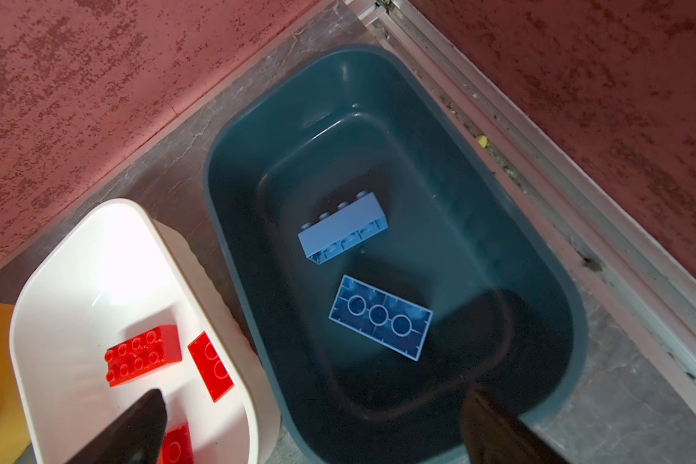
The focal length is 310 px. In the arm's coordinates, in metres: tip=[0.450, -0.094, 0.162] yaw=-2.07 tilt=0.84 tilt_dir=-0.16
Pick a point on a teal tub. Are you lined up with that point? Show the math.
Teal tub: at (528, 234)
Spot straight below the gripper: (373, 368)
Offset right in the picture ≈ 0.092 m
Offset up in the picture ≈ 0.066 m
Picture right, in the arm's axes = (cos(yaw), sin(yaw)) = (cos(-2.07), sin(-2.07)) = (-0.479, -0.878)
Picture up, in the arm's axes = (-sin(yaw), cos(yaw)) = (0.878, -0.479)
Move = offset right × picture right + offset up × picture up = 0.092 × (-0.479, -0.878) + 0.066 × (0.878, -0.479) = (0.014, -0.112) m
Target = tip + move = (0.450, -0.094) + (0.014, -0.112) = (0.464, -0.206) m
Length of the move = √(0.014² + (-0.112)²) = 0.113 m
Lined up (within 0.02 m)? 0.113 ≥ 0.02, so no
